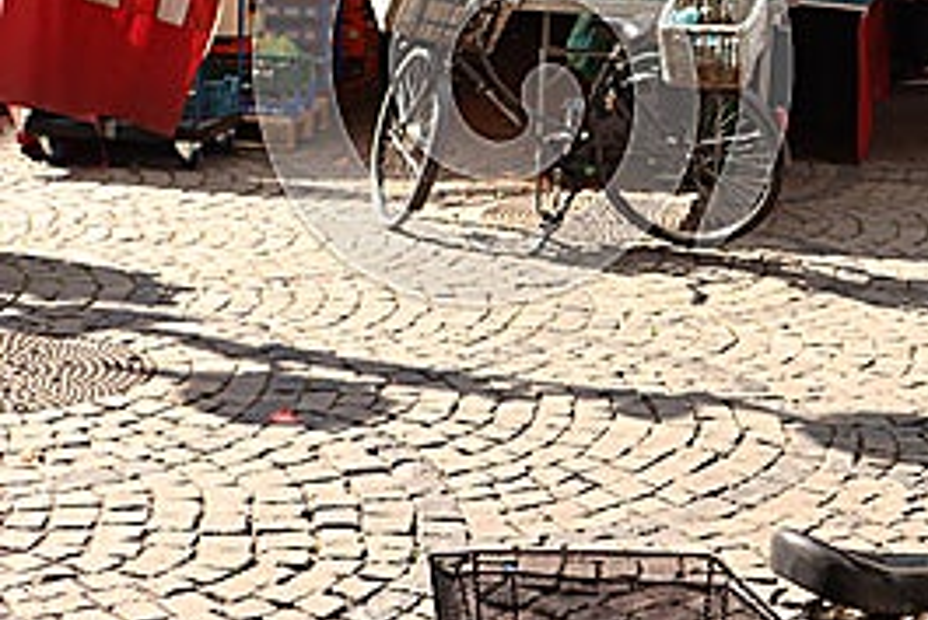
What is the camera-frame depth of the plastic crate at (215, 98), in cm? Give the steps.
Edge pixels: (203, 68), (203, 128)
Physical span across the line of sight ~ 29.3 cm
Span in pixels = 128 - 68 = 60 px
Focal length ~ 2150 px
Distance = focal length * physical span / span in pixels = 2150 * 29.3 / 60 = 1049.9 cm
